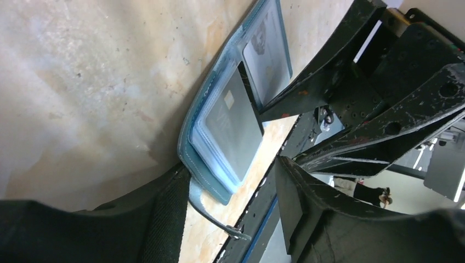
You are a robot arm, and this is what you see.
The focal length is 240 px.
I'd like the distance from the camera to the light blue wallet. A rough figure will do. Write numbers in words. sixteen centimetres
